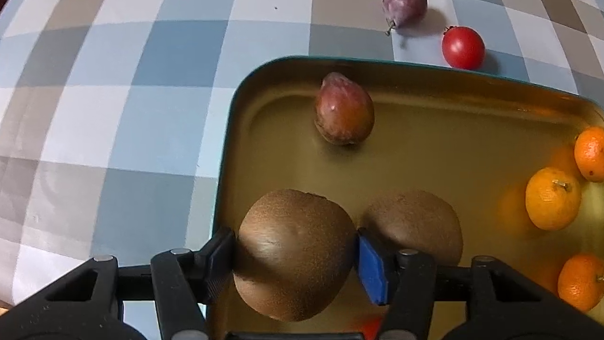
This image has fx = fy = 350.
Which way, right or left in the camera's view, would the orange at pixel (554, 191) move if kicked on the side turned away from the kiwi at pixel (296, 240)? left
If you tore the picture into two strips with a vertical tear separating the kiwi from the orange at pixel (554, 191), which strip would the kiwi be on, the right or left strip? left
